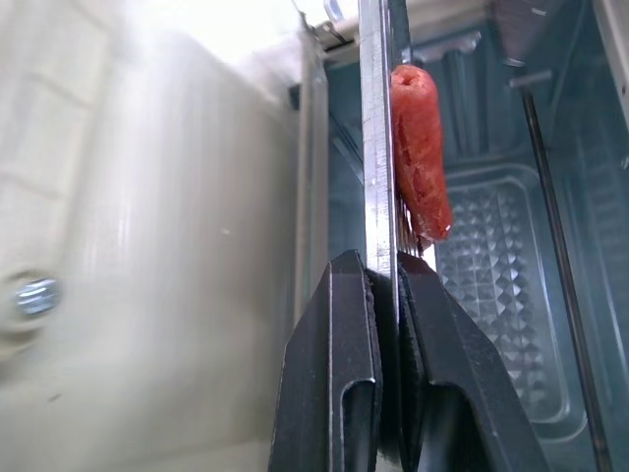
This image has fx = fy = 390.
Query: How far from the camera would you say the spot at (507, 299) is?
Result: 37.5 cm
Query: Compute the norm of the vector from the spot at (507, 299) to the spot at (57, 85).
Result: 38.7 cm
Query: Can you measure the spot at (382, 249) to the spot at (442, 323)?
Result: 2.0 cm
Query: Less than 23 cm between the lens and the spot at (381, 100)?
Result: Yep
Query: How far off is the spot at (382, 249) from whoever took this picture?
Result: 8.0 cm
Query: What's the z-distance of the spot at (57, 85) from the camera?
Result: 12.8 cm
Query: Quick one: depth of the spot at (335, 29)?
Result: 24.6 cm
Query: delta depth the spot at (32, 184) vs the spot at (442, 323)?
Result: 4.9 cm
